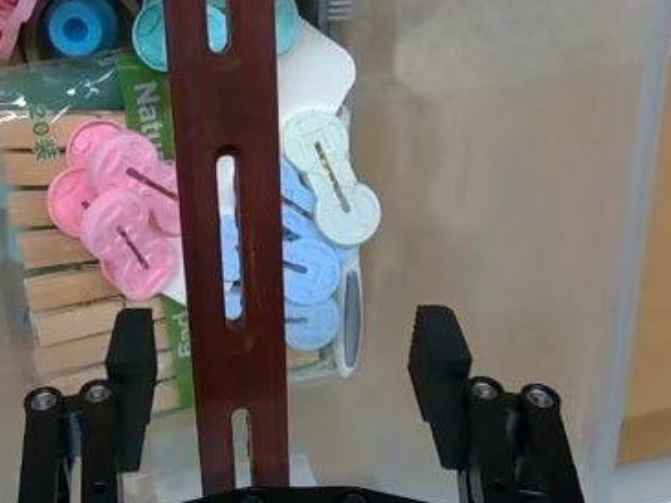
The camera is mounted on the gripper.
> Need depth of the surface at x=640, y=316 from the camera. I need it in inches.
Maybe 15.3 in.
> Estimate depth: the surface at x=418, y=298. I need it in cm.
35.3 cm from the camera.
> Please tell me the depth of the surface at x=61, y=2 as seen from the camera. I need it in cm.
23.7 cm.
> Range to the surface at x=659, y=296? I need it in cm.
Roughly 38.7 cm from the viewpoint.
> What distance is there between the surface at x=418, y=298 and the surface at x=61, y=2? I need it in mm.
Approximately 206 mm.
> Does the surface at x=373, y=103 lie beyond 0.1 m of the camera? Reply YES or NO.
YES
